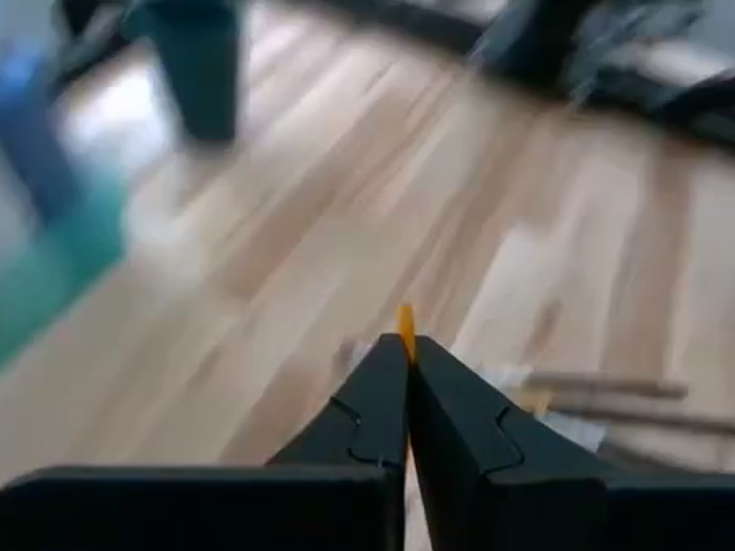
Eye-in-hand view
Which object has the greater depth, the point at (x=447, y=368) or the point at (x=547, y=136)?
[A] the point at (x=447, y=368) [B] the point at (x=547, y=136)

[B] the point at (x=547, y=136)

Tell me if the point at (x=324, y=134) is nearer to the camera than 30 centimetres.
[A] No [B] Yes

[A] No

camera to the point at (x=166, y=302) distance pls
[A] 3.3 centimetres [B] 34.5 centimetres [C] 15.8 centimetres [D] 7.3 centimetres

[B] 34.5 centimetres

So how far away from us is the point at (x=298, y=147) in this picture?
[A] 45.4 centimetres [B] 81.7 centimetres [C] 25.3 centimetres [D] 146.9 centimetres

[A] 45.4 centimetres

Let me check the distance from the point at (x=166, y=302) to the point at (x=547, y=136).
[A] 25.8 centimetres [B] 37.7 centimetres

[B] 37.7 centimetres

